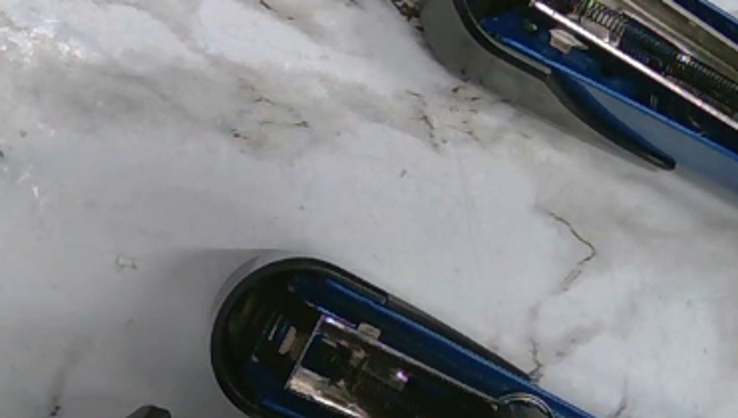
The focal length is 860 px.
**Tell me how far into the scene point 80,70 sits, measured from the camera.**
About 0.145 meters.

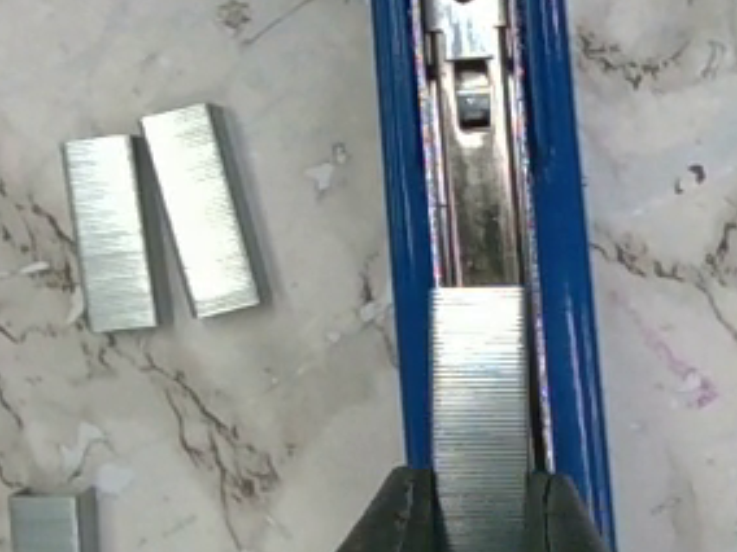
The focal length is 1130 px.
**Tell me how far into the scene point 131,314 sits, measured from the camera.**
About 0.201 meters.

